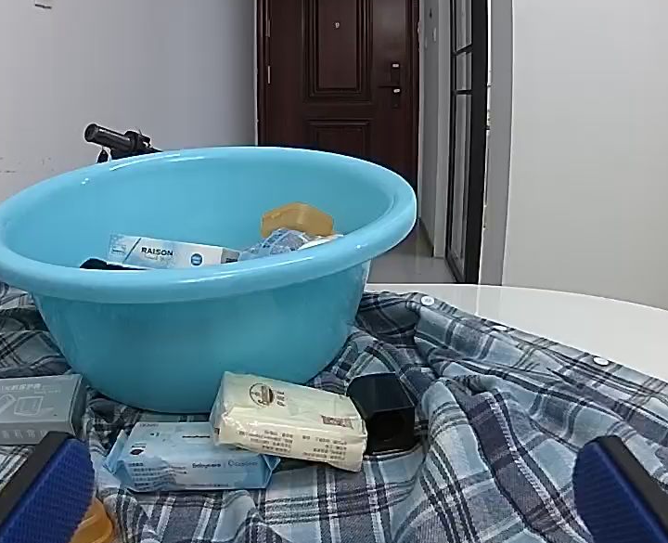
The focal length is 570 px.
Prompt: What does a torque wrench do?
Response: It tightens a fastener to a set torque.

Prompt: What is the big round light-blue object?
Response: It is a plastic basin.

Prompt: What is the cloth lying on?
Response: It is lying on a white tabletop.

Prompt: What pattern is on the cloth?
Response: A plaid check

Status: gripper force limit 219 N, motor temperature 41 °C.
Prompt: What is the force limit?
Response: 219 N

Prompt: How much distance separates the camera from the spot at (291, 282), in cm? Answer in JSON.
Response: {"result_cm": 27.3}

